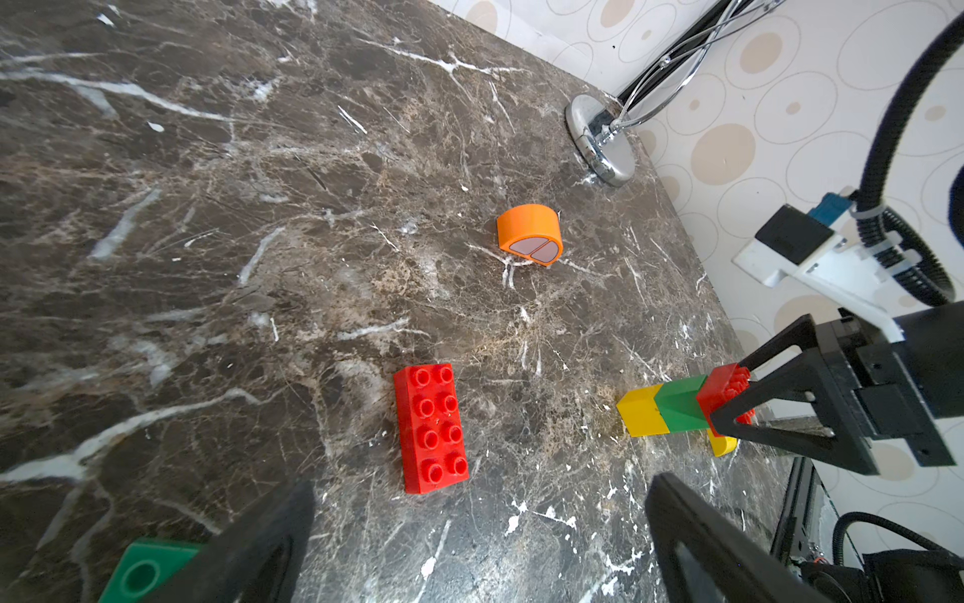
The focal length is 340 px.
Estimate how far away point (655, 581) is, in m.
0.28
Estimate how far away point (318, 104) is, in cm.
24.7
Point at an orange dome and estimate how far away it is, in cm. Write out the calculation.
Position in the image: (528, 235)
Edges: (498, 241), (561, 231)
Apparent size = sqrt((561 - 498)^2 + (241 - 231)^2) = 64 px
Physical size: about 5.7 cm
Distance from the camera = focal length * physical size / apparent size = 340 * 5.7 / 64 = 30.3 cm
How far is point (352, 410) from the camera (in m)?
0.19
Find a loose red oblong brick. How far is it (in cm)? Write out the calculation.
Position in the image: (430, 427)
Edges: (399, 432), (461, 424)
Apparent size = sqrt((461 - 399)^2 + (432 - 424)^2) = 63 px
Physical size: about 3.6 cm
Distance from the camera = focal length * physical size / apparent size = 340 * 3.6 / 63 = 19.4 cm
